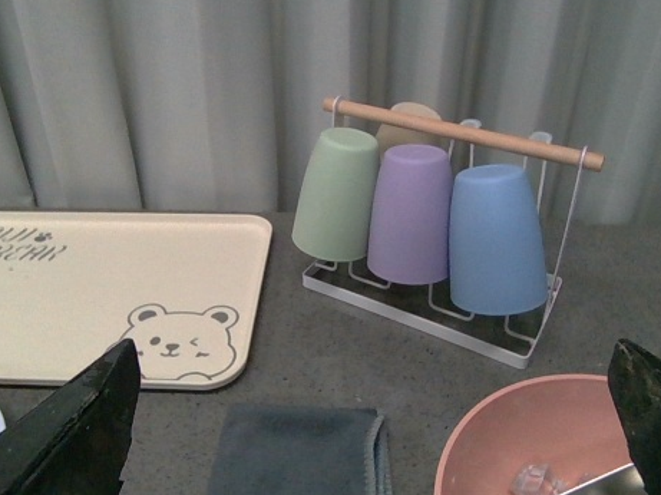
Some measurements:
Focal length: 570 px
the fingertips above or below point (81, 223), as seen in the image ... below
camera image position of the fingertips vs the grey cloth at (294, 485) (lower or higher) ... higher
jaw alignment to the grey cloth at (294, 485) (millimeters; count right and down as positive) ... -23, 273
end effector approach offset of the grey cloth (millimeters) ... 168
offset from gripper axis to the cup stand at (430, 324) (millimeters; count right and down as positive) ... 97, 273
